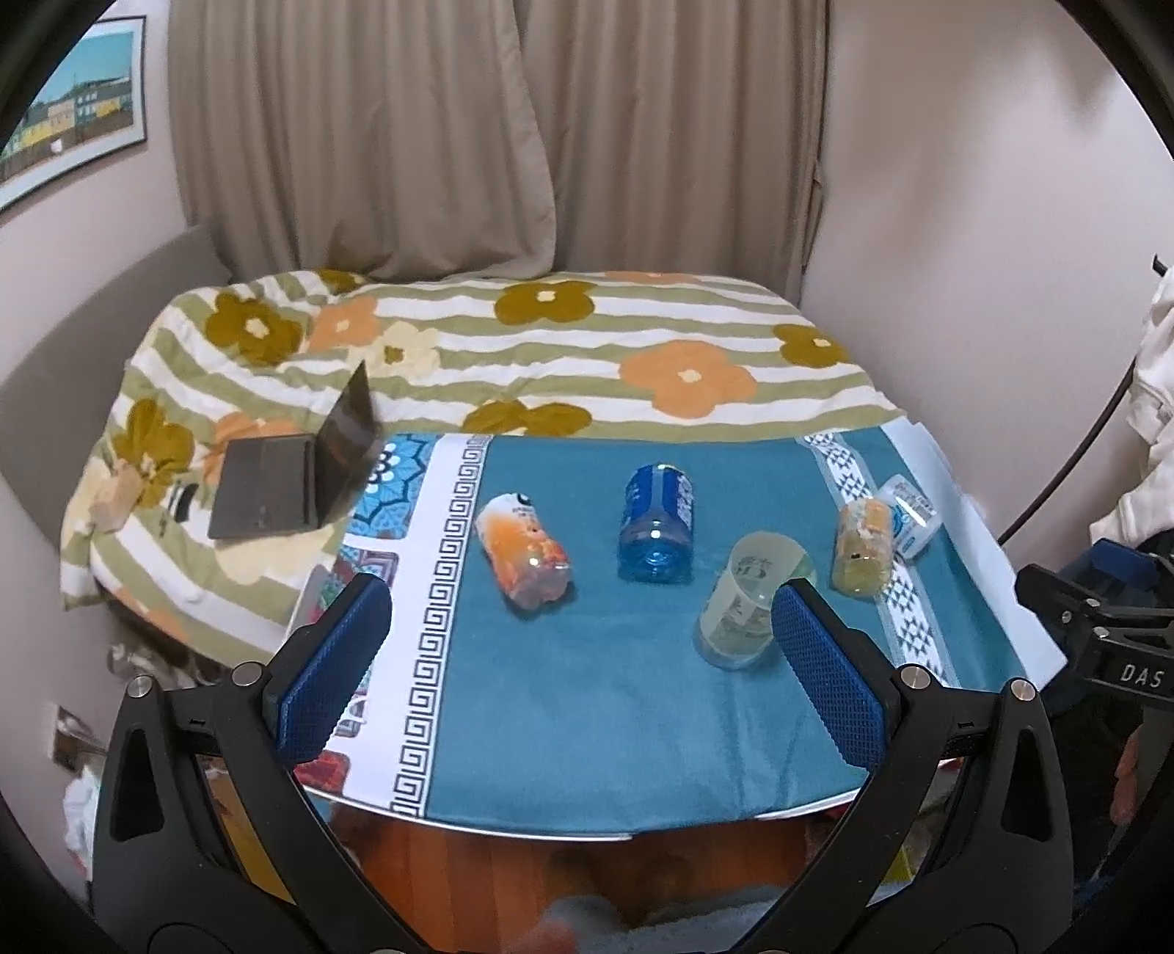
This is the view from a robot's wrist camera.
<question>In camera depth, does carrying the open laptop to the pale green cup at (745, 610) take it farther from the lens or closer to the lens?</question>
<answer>Closer</answer>
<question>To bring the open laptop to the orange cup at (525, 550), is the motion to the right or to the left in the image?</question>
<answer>Right</answer>
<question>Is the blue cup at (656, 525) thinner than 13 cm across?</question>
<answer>Yes</answer>
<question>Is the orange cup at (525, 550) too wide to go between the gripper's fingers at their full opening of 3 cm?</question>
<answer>Yes</answer>
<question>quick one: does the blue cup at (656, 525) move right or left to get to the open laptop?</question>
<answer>Left</answer>
